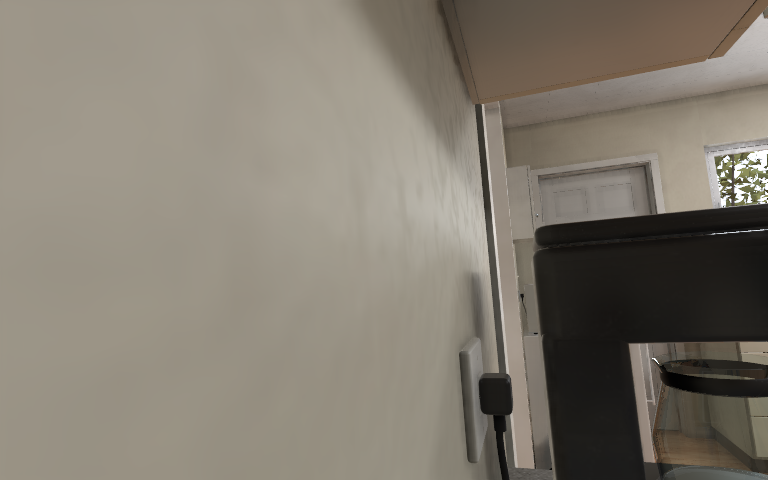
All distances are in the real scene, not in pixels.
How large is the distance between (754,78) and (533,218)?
191.4 centimetres

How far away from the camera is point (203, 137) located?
0.258ft

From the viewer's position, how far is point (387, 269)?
0.177m

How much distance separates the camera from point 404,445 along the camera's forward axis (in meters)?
0.176

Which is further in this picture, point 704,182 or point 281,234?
point 704,182

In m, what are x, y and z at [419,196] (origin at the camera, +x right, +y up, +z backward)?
(0.021, 0.026, -0.249)

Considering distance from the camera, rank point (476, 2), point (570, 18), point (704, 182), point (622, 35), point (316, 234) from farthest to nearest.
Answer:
point (704, 182), point (622, 35), point (570, 18), point (476, 2), point (316, 234)

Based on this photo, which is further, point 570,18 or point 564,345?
point 570,18

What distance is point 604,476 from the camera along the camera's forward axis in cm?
36.6

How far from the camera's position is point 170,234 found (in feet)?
0.227

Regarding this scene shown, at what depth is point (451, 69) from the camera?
0.460 m

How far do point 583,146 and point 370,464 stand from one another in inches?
142.94

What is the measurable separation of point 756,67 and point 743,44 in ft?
1.461

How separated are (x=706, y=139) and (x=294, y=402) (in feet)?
12.657

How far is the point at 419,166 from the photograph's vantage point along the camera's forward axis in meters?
0.257

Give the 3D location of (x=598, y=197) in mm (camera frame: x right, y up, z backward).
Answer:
(1724, 342, -3344)

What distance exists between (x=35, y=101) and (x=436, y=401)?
231mm

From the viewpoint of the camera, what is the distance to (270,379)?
0.300 feet

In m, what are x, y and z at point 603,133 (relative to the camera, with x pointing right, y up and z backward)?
(1.721, 0.835, -3.263)

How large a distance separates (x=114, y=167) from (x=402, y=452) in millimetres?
157

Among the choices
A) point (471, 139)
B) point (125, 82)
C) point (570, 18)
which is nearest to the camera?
point (125, 82)

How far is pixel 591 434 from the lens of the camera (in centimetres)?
37.3

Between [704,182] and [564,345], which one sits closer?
[564,345]
